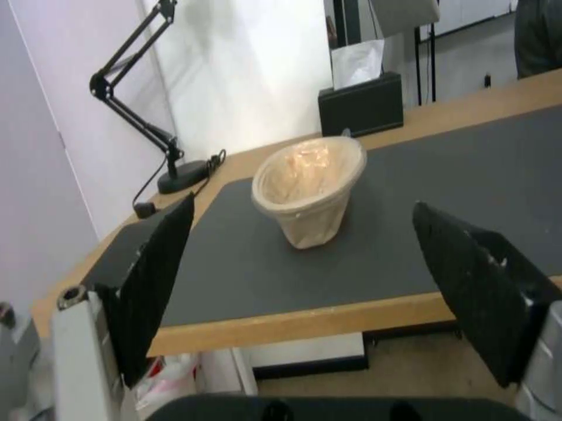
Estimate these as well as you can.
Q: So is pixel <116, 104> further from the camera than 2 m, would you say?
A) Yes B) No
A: B
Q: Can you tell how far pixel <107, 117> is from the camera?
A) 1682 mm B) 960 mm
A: B
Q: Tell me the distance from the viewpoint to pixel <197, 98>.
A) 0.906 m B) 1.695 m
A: A
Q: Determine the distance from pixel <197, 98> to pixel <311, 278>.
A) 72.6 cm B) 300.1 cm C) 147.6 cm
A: A
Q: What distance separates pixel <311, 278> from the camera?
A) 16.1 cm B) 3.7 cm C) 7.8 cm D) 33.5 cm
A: D
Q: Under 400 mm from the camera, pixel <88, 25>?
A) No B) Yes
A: A
